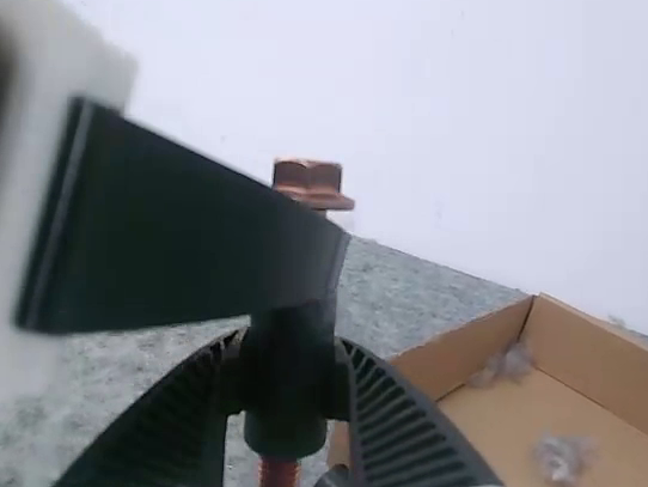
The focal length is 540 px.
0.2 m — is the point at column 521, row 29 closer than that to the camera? Nope.
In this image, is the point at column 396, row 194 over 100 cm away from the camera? Nope.
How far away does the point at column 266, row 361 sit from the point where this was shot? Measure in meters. Maybe 0.116 m.
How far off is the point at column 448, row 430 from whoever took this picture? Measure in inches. 3.6 in or so.
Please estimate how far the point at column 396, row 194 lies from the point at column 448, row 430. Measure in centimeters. Best guess: 44.6 cm.
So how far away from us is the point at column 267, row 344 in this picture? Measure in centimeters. Roughly 11.5 cm from the viewpoint.
